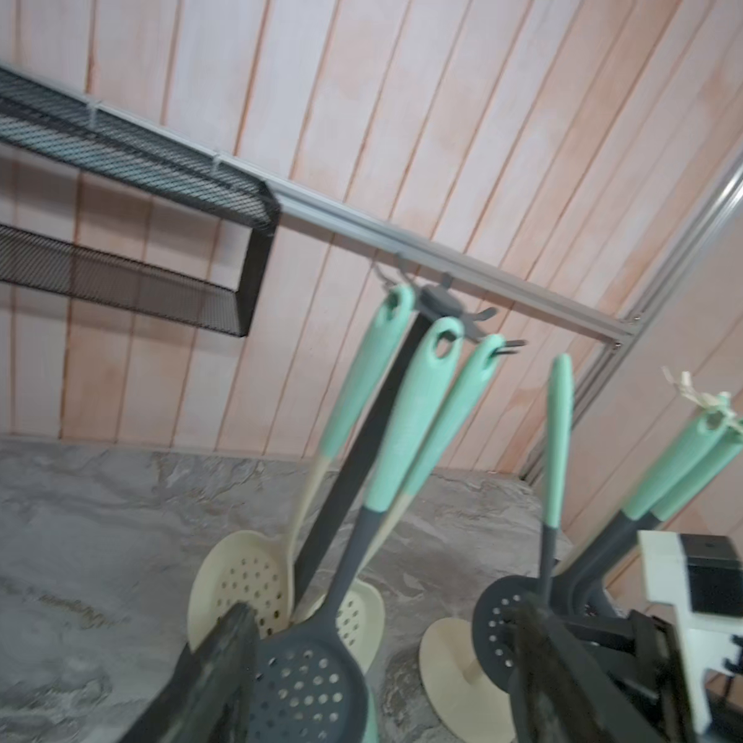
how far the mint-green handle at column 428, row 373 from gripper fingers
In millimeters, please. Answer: 121 millimetres
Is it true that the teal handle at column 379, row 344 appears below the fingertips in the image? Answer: no
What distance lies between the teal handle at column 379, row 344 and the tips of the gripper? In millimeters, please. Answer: 138 millimetres
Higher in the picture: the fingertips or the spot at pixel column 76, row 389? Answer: the spot at pixel column 76, row 389
